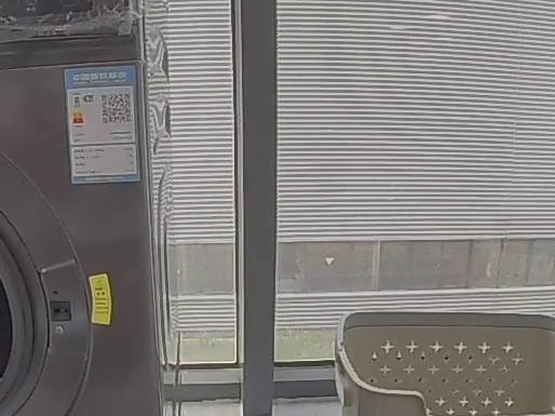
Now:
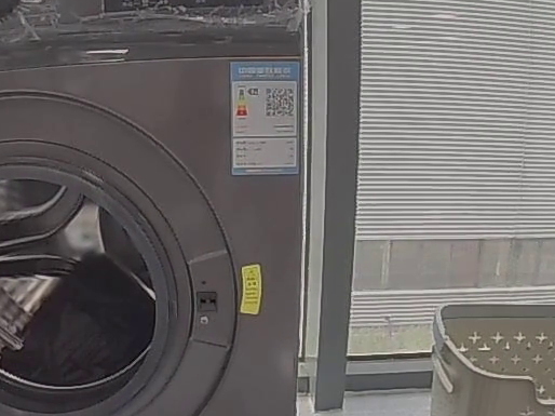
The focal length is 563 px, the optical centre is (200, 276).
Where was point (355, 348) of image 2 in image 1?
[292, 354]
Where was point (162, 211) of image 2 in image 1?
[10, 221]
